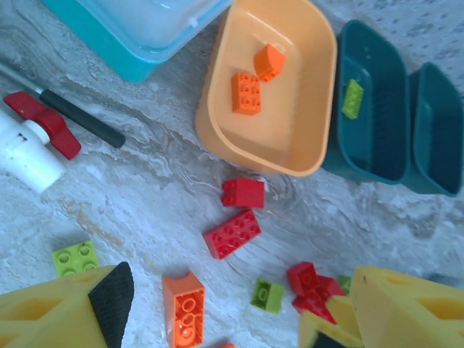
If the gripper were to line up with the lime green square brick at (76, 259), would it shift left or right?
left
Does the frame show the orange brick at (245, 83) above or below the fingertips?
above
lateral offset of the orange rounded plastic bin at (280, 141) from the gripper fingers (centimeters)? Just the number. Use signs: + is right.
5.8
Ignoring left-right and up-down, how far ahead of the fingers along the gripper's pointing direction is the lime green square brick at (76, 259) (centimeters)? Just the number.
11.7
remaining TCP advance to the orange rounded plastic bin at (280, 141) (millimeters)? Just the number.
311
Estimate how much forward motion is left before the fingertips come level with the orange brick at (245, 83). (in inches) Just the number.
12.0
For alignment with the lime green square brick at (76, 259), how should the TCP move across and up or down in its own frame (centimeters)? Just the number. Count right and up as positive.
(-13.9, -9.9)
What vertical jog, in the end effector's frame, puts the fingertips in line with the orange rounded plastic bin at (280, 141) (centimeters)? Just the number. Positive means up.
-5.8
